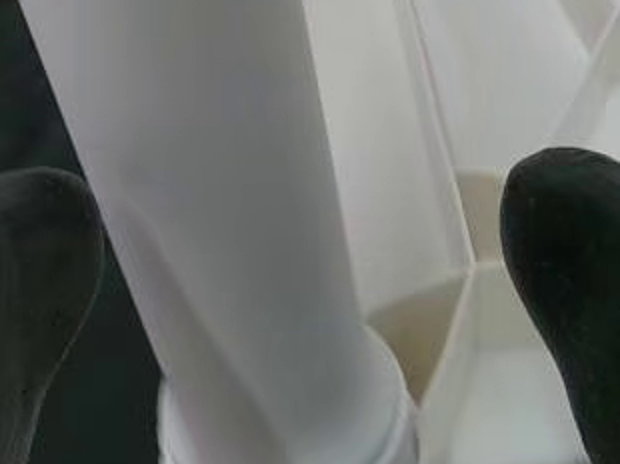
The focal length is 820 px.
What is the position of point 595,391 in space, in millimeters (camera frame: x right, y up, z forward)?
(28, -15, 85)

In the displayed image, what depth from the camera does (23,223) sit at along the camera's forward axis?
83mm

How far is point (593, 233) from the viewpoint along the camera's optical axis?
0.085m

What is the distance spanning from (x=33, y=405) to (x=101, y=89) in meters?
0.038

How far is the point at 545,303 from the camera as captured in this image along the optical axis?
0.096 metres

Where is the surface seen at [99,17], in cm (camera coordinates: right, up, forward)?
(-2.4, 2.5, 8.9)

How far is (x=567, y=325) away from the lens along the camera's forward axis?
0.090 meters

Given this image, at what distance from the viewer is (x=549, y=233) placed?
0.094m

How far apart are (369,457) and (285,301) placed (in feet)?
0.124

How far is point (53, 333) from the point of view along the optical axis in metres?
0.086

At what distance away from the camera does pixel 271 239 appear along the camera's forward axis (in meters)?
0.111

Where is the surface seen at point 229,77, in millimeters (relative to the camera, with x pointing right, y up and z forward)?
(-10, 19, 96)

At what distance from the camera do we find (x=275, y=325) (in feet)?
0.391

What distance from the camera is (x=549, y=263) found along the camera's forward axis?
94 mm
